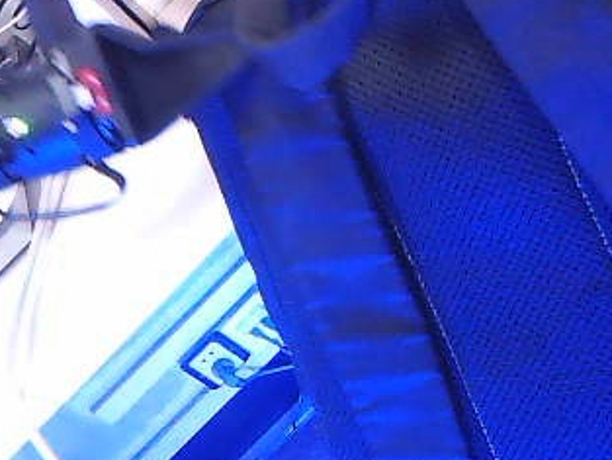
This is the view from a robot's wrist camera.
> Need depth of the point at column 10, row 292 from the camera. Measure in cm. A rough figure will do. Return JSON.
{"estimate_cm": 71}
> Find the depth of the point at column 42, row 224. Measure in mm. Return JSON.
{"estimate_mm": 725}
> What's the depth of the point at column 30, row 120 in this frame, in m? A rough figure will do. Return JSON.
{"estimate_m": 0.44}
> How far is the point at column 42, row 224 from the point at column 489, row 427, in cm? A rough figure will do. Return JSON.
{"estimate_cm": 42}
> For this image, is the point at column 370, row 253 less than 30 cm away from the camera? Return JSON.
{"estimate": false}
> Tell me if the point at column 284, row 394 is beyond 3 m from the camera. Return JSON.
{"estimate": false}
